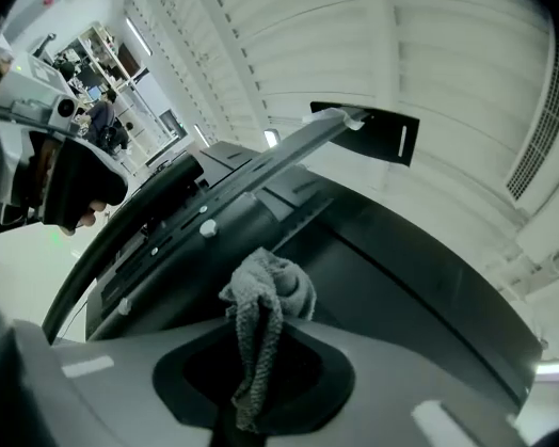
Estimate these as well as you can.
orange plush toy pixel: Not in frame
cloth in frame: Yep
